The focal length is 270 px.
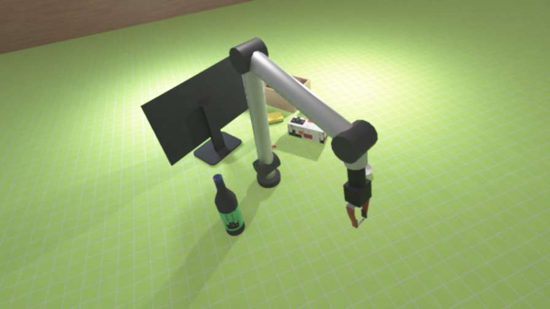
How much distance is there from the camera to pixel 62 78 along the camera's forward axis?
2.220m

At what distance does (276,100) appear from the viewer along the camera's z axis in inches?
62.81

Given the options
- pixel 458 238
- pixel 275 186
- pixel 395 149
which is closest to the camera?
pixel 458 238

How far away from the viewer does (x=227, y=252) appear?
998mm

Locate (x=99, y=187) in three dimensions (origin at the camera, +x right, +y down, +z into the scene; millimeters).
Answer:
(-839, 160, 1296)

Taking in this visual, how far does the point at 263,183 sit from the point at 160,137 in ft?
1.530

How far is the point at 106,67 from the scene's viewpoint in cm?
229.9

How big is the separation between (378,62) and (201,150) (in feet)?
4.530

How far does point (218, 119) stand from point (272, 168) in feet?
1.334

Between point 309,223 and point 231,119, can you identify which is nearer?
point 309,223

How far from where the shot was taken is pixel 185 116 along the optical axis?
1172 mm

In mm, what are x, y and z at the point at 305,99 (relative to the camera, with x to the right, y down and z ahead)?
(83, -147, 727)

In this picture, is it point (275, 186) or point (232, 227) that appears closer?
point (232, 227)

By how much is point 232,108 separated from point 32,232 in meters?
1.012

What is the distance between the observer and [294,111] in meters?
1.575

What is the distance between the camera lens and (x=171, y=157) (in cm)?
120.0

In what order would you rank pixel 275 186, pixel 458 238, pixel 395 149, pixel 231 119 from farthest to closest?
pixel 231 119, pixel 395 149, pixel 275 186, pixel 458 238

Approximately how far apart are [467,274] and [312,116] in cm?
72.4

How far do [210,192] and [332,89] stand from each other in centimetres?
102.0

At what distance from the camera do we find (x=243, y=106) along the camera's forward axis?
1.449 m

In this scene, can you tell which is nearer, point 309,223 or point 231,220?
point 231,220

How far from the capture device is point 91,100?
6.292ft

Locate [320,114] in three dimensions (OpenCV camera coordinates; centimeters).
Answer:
(11.9, -10.3, 71.0)
